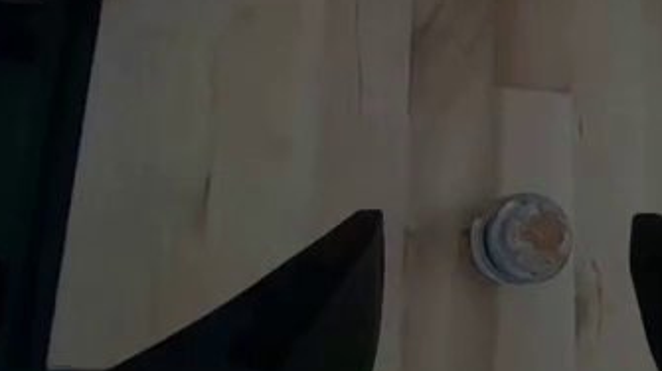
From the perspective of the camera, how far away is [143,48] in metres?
0.319

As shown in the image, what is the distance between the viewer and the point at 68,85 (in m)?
0.313

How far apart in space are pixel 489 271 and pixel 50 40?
0.227m

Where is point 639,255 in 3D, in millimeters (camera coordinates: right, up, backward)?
(49, -12, -97)

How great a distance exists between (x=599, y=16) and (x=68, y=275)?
0.301m

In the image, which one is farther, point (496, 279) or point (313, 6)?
point (313, 6)

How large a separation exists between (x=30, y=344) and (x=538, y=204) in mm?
221

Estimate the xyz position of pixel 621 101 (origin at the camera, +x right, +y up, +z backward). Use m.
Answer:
(0.165, 0.047, -0.340)

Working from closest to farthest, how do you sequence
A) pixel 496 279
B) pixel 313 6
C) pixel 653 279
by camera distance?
pixel 653 279 < pixel 496 279 < pixel 313 6

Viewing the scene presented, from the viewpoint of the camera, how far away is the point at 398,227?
31.9 cm

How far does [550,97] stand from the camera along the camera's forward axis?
33.6 cm

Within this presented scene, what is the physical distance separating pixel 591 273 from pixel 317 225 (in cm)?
14.6

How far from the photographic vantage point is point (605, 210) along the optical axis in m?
0.331

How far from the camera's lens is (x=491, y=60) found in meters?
0.336

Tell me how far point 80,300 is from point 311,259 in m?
0.242

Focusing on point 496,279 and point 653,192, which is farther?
point 653,192

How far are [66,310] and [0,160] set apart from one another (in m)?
0.071

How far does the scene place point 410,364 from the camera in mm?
312

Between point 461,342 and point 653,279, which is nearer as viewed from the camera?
point 653,279

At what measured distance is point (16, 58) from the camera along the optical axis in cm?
31.3

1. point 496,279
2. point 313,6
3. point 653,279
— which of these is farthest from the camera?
point 313,6

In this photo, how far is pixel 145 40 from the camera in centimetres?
32.0

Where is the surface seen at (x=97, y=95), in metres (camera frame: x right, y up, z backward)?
(-0.104, 0.042, -0.314)
